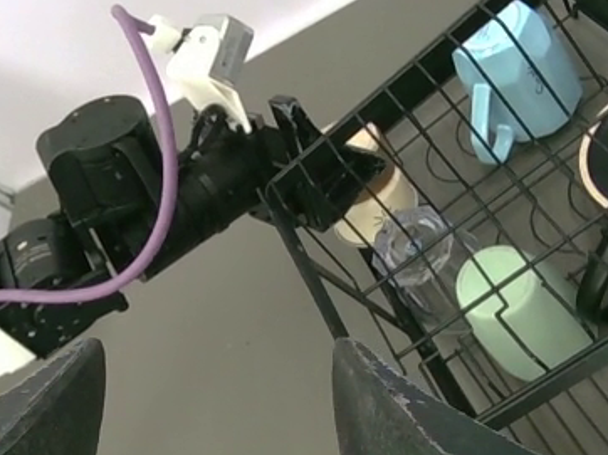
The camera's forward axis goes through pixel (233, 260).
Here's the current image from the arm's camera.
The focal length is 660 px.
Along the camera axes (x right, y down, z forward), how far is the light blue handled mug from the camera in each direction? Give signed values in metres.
(0.225, -0.155, 0.508)

